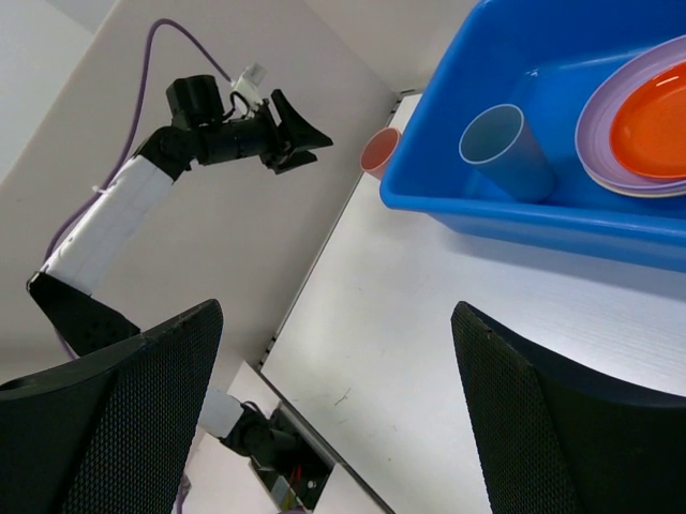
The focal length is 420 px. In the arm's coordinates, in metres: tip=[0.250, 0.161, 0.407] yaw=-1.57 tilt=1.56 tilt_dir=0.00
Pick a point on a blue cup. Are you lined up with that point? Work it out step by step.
Blue cup: pixel (516, 166)
Going straight down, the gripper lands at: (656, 481)
Offset right in the image: about 0.010 m (as if seen from straight overhead; perspective puts the point's pixel left of the landing spot)
Offset up in the image: about 0.323 m
Image right, in the arm's axes = (cos(yaw), sin(yaw)) = (cos(-1.57), sin(-1.57)) = (0.001, -1.000)
Image up, in the arm's axes = (-sin(yaw), cos(yaw)) = (1.000, 0.001)
Move = offset right * image right + offset up * image up = 0.010 * (0.001, -1.000) + 0.323 * (1.000, 0.001) = (0.323, -0.010) m
Goal = tip + move = (0.250, 0.161) + (0.323, -0.010) = (0.573, 0.151) m
Length of the move = sqrt(0.323^2 + (-0.010)^2) = 0.323 m
Lined up (within 0.02 m)? 0.323 >= 0.02, so no
